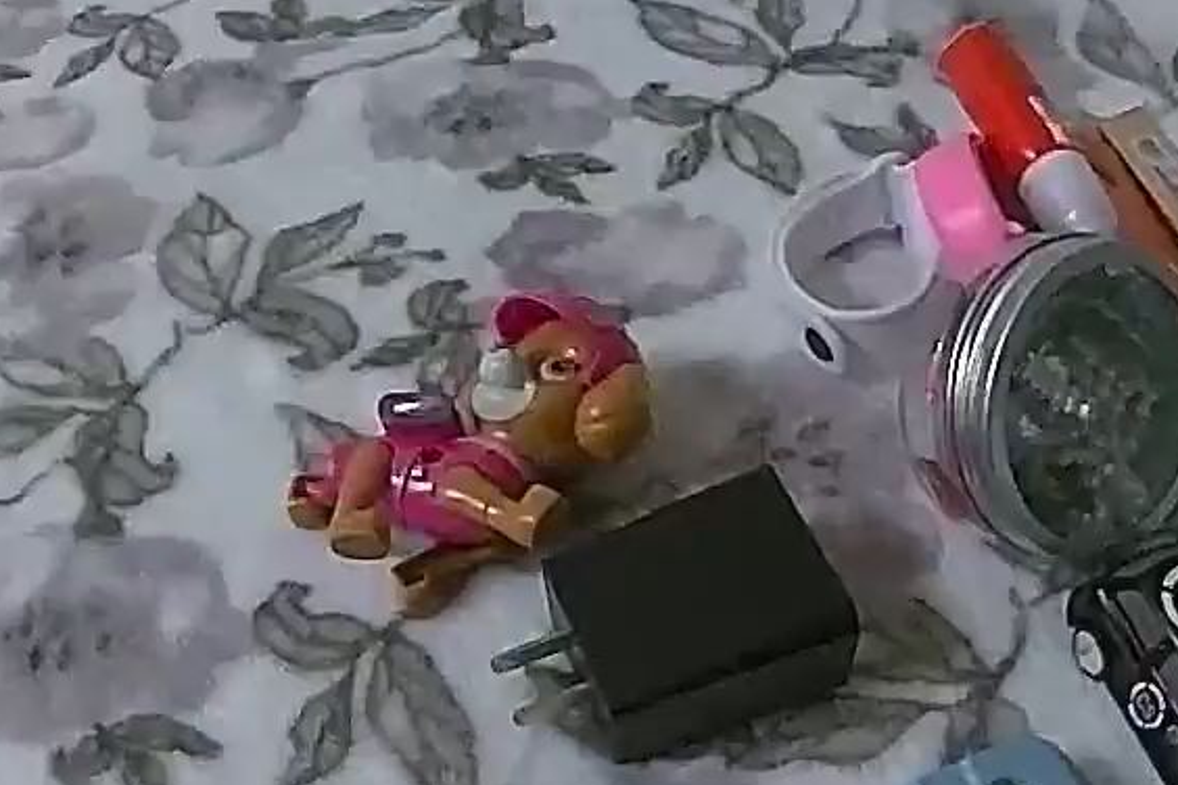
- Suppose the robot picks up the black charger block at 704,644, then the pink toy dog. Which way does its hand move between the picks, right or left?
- Left
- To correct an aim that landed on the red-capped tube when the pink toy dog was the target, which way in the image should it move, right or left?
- Left
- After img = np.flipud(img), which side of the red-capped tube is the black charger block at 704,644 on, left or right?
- Left
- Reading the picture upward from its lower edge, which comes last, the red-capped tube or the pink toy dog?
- The red-capped tube
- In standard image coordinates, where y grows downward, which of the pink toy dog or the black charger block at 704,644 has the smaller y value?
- The pink toy dog
